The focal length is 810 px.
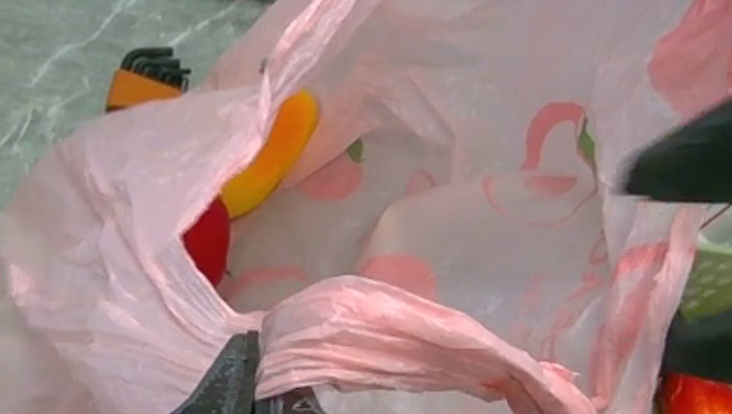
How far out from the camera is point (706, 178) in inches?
8.24

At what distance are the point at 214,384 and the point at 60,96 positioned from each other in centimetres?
43.5

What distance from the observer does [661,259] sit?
305 millimetres

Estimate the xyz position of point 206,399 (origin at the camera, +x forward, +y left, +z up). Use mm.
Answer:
(105, 21, -26)

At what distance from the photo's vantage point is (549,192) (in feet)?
1.232

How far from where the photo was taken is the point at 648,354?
0.933 feet

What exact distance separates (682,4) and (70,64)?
0.377 meters

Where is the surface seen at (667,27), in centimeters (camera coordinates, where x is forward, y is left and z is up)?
(29.8, -10.5, 6.3)

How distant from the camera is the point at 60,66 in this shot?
1.681 ft

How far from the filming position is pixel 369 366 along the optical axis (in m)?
0.120

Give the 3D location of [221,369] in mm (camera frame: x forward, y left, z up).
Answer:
(120, 22, -25)

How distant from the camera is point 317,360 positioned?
119mm

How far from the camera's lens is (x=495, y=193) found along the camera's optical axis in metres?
0.398

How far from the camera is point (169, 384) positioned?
18.6 centimetres

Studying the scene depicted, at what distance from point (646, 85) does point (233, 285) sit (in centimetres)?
25.3
